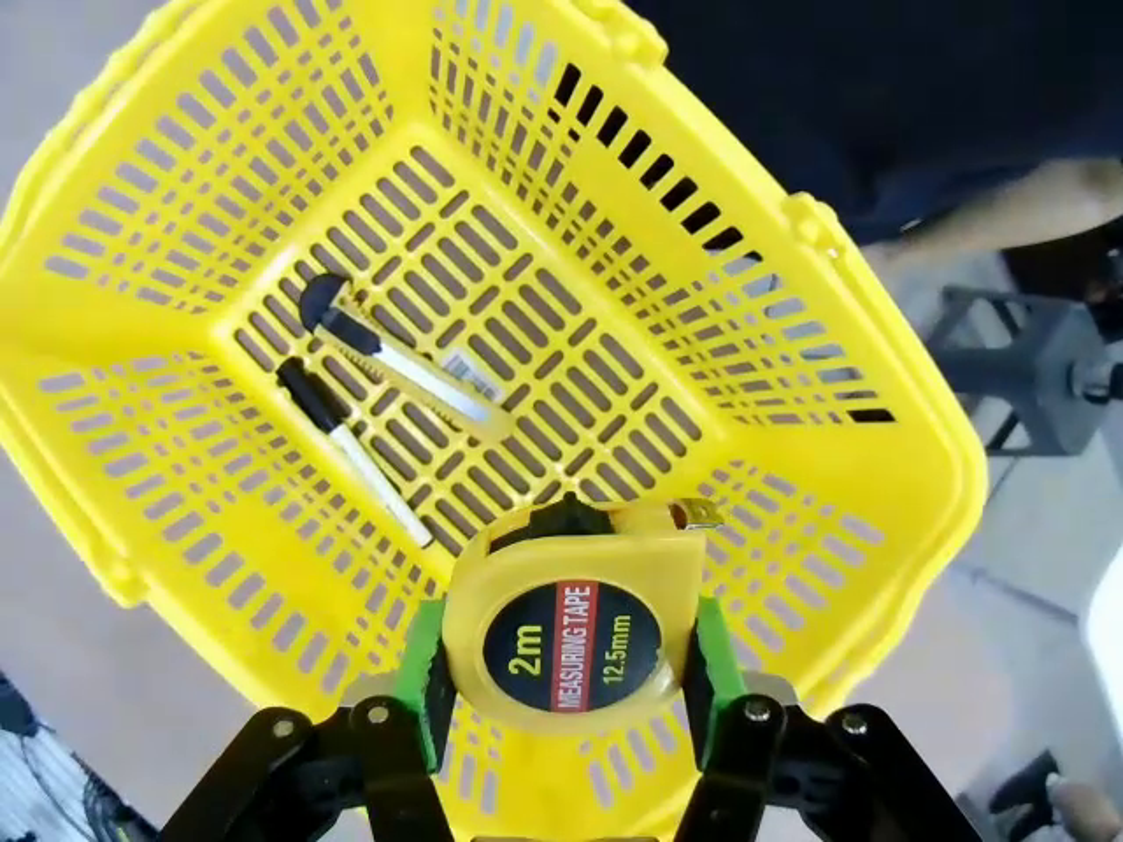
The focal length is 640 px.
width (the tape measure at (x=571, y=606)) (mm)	49
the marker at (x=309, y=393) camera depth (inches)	13.6
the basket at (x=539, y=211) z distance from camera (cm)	33.6
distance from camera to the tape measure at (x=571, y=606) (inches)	4.6
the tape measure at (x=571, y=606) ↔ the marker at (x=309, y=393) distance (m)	0.276
